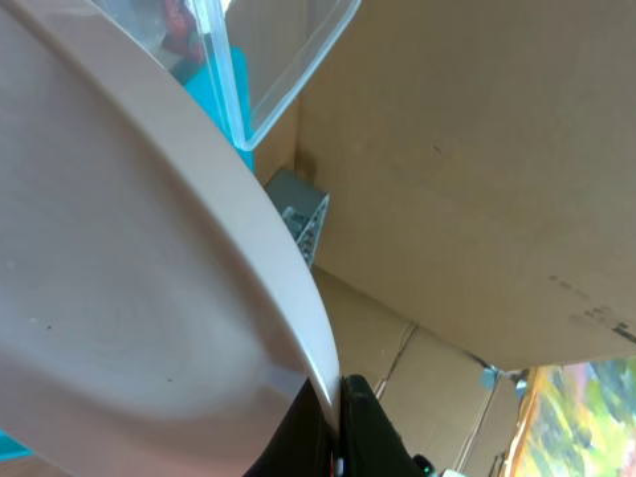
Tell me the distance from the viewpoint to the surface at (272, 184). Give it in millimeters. 789
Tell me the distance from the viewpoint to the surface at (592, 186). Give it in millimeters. 524
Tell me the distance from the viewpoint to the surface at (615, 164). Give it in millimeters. 483
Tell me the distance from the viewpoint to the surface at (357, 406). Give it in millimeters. 74
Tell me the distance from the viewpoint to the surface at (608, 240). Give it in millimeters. 581
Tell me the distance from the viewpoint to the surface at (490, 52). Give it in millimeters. 461
